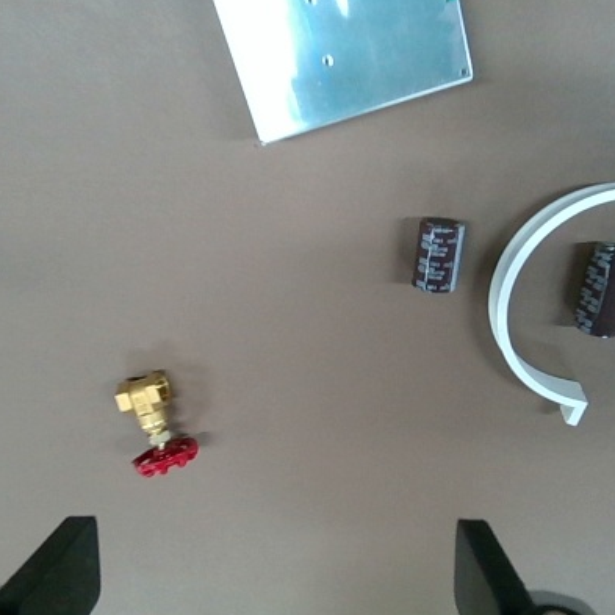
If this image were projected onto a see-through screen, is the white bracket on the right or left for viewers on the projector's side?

right

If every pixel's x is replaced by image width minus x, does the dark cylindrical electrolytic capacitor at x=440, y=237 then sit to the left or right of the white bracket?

right

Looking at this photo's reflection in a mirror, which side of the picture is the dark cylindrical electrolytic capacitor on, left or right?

left

